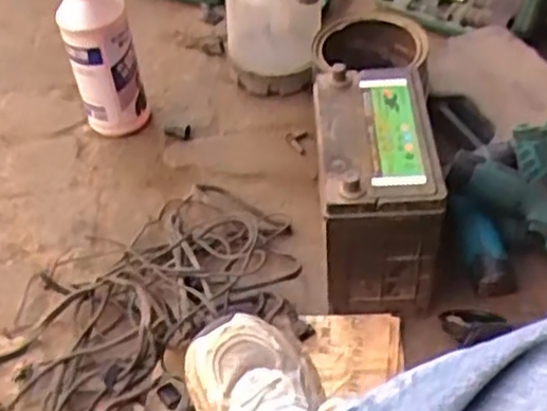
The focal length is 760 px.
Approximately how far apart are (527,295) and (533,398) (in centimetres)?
53.8

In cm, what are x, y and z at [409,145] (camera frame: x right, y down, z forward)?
(14.1, -6.2, 79.0)

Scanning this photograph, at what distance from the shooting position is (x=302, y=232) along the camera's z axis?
0.919m

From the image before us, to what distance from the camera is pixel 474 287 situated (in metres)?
0.865

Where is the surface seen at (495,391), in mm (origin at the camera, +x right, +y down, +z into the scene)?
(114, 95, 394)

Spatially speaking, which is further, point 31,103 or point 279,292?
point 31,103

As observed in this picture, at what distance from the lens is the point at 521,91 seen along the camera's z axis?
105.0cm

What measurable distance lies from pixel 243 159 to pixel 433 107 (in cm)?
26.0

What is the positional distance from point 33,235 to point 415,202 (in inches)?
19.91

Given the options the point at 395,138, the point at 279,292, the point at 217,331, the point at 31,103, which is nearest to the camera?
the point at 217,331

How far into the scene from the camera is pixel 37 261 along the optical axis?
94.7 centimetres

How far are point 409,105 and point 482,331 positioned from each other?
0.258 meters

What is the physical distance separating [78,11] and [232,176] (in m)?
0.289

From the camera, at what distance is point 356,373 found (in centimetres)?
82.9

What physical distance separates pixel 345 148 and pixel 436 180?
96 millimetres

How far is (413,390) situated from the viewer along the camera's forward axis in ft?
1.667

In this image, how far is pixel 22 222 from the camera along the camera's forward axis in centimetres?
98.8

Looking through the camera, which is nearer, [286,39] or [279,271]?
[279,271]

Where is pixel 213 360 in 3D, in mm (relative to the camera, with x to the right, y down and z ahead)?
(-55, 140, 685)

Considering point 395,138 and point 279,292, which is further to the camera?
point 279,292

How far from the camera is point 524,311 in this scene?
0.873 m

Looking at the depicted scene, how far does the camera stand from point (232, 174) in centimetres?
102.7

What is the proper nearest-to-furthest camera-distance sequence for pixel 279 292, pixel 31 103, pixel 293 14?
pixel 279 292 < pixel 293 14 < pixel 31 103
